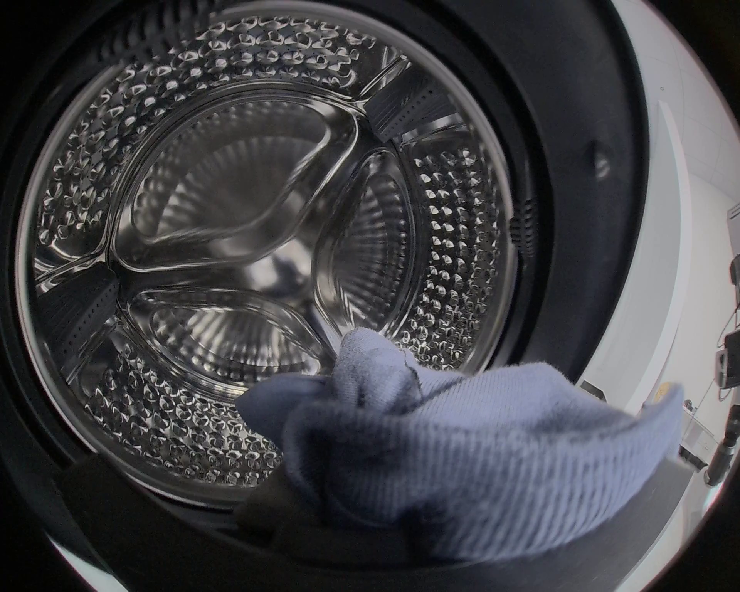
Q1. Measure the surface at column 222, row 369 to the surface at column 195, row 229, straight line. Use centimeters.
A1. roughly 21.4 centimeters

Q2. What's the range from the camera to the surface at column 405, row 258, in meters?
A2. roughly 0.360 meters

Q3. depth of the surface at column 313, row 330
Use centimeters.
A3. roughly 32.1 centimeters

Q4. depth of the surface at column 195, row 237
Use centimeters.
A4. roughly 19.4 centimeters

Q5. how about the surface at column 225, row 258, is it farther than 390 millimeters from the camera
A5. no

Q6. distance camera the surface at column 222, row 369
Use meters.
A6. roughly 0.266 meters

